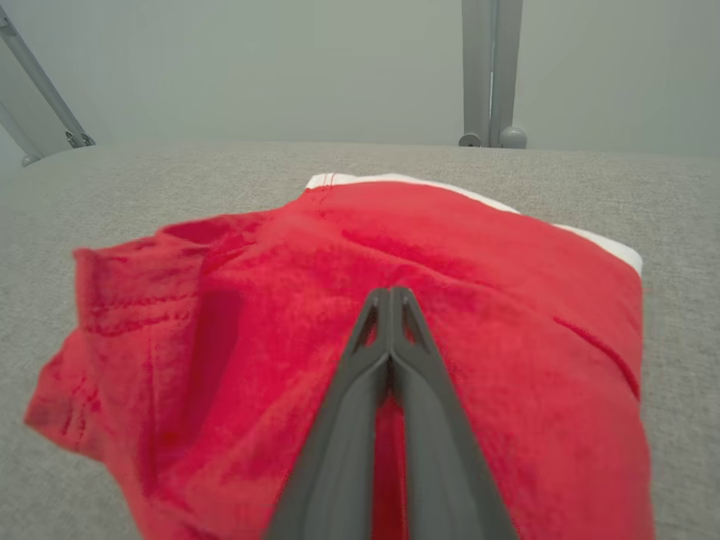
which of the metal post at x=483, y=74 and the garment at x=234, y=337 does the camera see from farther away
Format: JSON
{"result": "metal post"}
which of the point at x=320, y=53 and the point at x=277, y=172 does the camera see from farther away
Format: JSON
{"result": "point at x=320, y=53"}
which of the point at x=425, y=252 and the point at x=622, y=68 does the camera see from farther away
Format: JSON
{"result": "point at x=622, y=68"}
